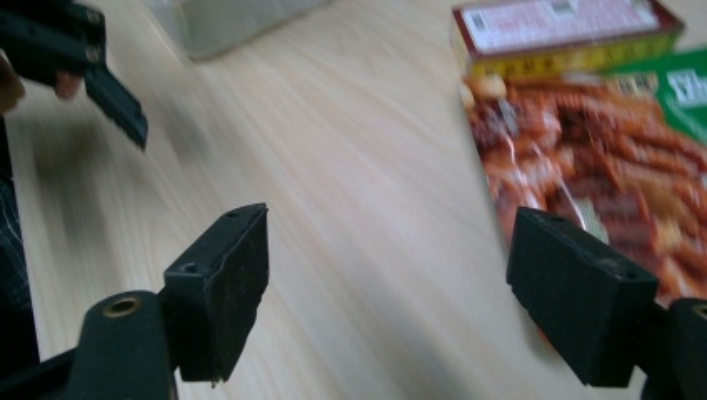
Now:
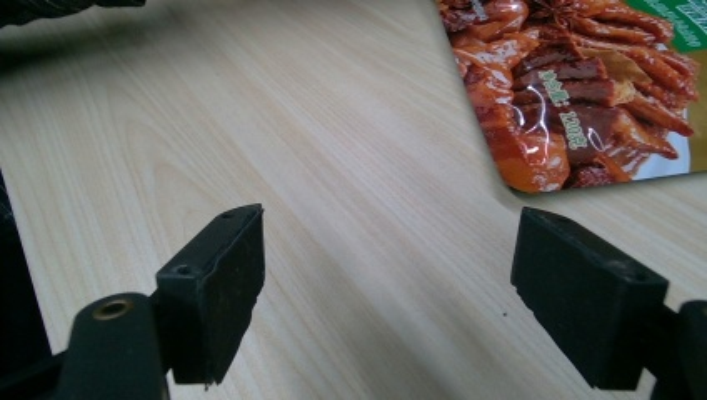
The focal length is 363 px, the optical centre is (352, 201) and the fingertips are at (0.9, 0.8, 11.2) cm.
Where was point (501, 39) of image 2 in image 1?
[533, 156]
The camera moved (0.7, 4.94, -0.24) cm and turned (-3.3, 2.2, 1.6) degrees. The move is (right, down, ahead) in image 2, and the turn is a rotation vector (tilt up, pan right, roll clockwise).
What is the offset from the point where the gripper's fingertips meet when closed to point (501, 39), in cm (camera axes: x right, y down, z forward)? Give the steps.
In image 1: (533, 156)
Lens distortion: small
Corrected for the turn = (533, 156) rotated by (3.3, -2.2, -1.6) degrees = (516, 131)
Shift in y = 131 − 39 = 92 px
Pixels from centre = 131 − 201 = -70 px
Depth = (focal length × move down − pixels from centre × move ahead) ÷ shift = (363 × 4.94 − (-70) × (-0.24)) ÷ 92 = (1793.22 − 16.8) ÷ 92 = 1776.42 ÷ 92 = 19.3 cm
Right of the camera = (x − centre x) × depth ÷ focal length = (501 − 352) × 19.3 ÷ 363 = 7.9 cm
Down from the camera = (y − centre y) × depth ÷ focal length = (39 − 201) × 19.3 ÷ 363 = -8.6 cm
From the fingertips = (right, down, depth) − fingertips = (7.9, -8.6, 19.3) − (0.9, 0.8, 11.2) = (7.0, -9.4, 8.1) cm
Between the fingers? no
